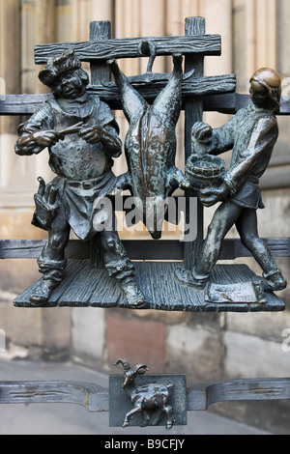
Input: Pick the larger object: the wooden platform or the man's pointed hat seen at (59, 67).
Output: The wooden platform
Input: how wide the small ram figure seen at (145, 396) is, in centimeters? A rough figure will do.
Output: Roughly 7 cm
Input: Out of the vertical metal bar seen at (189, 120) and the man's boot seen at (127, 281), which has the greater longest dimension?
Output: The vertical metal bar
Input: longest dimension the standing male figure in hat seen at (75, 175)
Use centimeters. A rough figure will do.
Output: Roughly 28 cm
